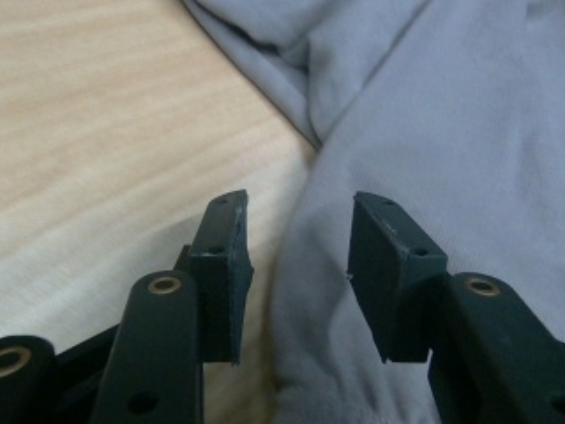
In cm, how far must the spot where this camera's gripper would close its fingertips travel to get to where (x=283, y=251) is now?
0.6

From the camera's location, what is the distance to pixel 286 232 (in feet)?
0.397

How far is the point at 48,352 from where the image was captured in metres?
0.057

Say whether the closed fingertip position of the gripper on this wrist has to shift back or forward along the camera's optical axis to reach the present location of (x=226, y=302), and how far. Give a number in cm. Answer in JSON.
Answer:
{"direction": "back", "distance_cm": 3.9}

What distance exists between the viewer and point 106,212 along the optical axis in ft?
0.379

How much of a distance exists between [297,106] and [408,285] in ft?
0.318

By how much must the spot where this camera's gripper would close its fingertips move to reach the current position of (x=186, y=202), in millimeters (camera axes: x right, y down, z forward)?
(-36, -11, 9)

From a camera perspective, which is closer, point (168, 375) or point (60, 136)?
point (168, 375)

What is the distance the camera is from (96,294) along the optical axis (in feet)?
0.344

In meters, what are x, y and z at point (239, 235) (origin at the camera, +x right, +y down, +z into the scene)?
(-0.010, 0.005, 0.086)

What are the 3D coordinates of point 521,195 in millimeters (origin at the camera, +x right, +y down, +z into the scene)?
(90, -6, 148)

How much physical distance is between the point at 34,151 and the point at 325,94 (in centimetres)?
9.9

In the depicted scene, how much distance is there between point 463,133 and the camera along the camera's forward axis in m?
0.157

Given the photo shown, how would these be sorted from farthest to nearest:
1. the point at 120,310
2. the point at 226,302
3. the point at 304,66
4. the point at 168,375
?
the point at 304,66
the point at 120,310
the point at 226,302
the point at 168,375

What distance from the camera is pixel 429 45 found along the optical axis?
0.170 meters

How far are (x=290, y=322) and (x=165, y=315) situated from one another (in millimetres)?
43

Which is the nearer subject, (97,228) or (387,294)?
(387,294)

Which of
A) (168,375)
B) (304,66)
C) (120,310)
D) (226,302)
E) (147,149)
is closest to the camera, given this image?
(168,375)

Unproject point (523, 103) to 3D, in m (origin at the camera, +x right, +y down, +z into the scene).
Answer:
(0.108, -0.049, 0.176)

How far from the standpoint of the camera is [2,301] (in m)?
0.099

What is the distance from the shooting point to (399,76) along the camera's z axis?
0.510 feet

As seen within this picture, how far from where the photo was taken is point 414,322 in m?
0.074

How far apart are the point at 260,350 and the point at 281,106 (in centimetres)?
9.5

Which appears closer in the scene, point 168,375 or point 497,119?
point 168,375

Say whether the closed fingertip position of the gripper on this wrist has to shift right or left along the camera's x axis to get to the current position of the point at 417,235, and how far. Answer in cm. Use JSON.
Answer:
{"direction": "right", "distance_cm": 2.2}

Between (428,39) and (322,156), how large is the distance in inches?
3.50

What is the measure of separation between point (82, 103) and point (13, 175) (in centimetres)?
3.4
